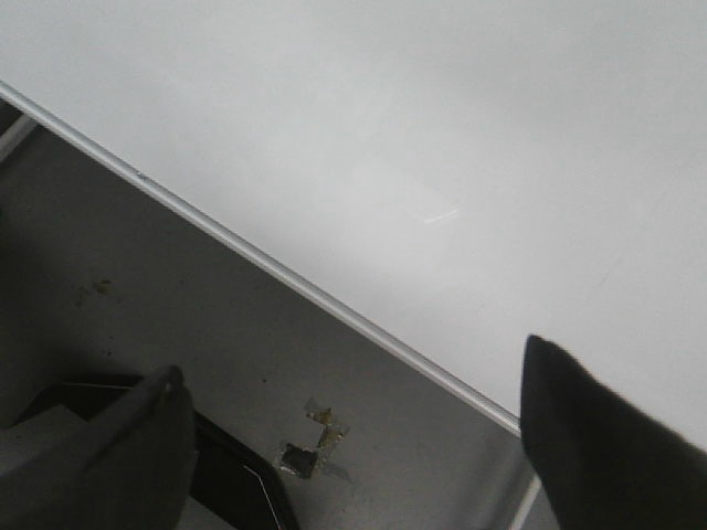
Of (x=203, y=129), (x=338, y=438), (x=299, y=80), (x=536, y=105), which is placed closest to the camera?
(x=536, y=105)

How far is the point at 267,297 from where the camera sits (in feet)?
3.784

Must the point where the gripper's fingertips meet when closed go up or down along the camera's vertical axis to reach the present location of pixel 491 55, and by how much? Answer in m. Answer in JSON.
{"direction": "up", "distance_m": 0.141}

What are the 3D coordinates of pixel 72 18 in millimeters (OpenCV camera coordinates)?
(-213, -180, 422)

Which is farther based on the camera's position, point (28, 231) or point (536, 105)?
point (28, 231)

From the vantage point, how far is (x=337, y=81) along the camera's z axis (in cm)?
35.3

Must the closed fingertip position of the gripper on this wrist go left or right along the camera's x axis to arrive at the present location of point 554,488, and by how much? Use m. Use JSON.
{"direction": "right", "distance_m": 0.034}

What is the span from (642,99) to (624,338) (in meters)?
0.157

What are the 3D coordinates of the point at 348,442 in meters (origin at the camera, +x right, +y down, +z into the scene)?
(-0.004, 0.379, 1.089)

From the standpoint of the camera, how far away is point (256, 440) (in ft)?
3.525

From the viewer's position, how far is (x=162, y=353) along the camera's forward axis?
1.110m

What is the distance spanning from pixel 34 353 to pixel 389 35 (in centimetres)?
105.1

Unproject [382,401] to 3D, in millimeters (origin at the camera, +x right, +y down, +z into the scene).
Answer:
(66, 305, 1115)

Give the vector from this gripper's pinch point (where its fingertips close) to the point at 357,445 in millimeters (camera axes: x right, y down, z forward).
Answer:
(11, 353, 972)

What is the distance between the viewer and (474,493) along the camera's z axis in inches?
42.50

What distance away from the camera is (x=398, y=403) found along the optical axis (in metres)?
1.116

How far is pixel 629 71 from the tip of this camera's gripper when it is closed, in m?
0.248

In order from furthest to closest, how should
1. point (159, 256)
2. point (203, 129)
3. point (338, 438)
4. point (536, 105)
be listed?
point (159, 256) > point (338, 438) > point (203, 129) > point (536, 105)

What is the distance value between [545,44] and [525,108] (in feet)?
0.116

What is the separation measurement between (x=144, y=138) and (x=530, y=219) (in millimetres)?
313

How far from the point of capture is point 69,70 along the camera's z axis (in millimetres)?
449

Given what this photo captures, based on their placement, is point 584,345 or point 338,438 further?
point 338,438

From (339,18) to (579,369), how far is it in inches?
11.26

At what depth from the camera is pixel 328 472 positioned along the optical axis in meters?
1.069

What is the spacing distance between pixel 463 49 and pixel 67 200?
110.1 centimetres

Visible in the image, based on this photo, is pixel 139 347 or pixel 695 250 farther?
pixel 139 347

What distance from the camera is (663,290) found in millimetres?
331
